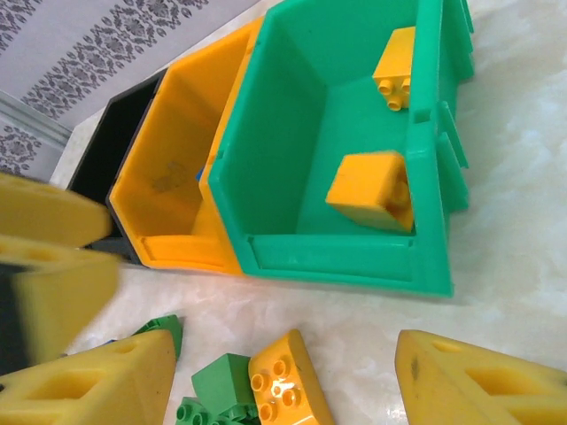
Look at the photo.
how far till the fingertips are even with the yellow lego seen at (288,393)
roughly 5.4 cm
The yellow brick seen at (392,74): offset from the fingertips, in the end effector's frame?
right by 6.6 cm, up by 5.8 cm, forward by 15.7 cm
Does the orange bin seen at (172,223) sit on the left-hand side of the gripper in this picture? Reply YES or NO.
YES
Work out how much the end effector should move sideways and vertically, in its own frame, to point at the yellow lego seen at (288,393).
right by 0.2 cm, down by 9.0 cm
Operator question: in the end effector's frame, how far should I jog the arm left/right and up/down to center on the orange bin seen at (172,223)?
left by 9.8 cm, down by 6.7 cm
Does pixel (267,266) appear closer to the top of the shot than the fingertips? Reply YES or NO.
YES
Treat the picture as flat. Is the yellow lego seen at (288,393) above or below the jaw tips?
below
